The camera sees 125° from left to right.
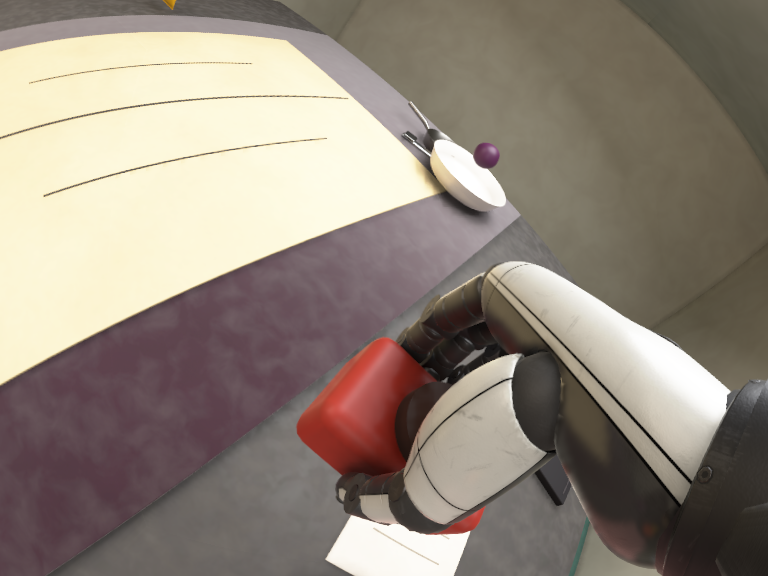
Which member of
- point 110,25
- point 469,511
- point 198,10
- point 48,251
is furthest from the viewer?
point 198,10

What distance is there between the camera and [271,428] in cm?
44.9

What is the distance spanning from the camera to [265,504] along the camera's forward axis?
38.2 cm

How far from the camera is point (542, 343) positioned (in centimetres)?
10.2

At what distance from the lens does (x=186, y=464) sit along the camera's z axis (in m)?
0.34

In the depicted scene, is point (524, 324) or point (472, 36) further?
point (472, 36)

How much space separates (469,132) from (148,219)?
363.8 cm

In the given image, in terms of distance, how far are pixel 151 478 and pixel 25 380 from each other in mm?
207

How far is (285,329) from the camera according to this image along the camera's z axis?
1.745ft

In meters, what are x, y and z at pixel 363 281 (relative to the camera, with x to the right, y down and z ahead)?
(-0.040, -0.013, 0.686)

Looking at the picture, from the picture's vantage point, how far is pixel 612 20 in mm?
2142

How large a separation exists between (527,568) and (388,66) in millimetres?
4519

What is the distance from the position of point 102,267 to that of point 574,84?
3.73 meters

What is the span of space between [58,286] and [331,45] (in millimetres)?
1723

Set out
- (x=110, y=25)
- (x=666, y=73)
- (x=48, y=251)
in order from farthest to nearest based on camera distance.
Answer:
1. (x=666, y=73)
2. (x=110, y=25)
3. (x=48, y=251)

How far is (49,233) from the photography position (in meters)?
0.36

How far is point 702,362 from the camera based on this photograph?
1949 mm

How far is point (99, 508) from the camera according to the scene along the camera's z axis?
24.8 centimetres

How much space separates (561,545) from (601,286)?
10.981ft

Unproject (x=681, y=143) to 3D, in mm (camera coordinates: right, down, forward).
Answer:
(2777, -1349, 2259)

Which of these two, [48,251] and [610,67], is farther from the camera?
[610,67]

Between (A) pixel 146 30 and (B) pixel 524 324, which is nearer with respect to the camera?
(B) pixel 524 324

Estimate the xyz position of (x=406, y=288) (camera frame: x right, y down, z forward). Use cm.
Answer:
(4.8, 0.1, 74.4)
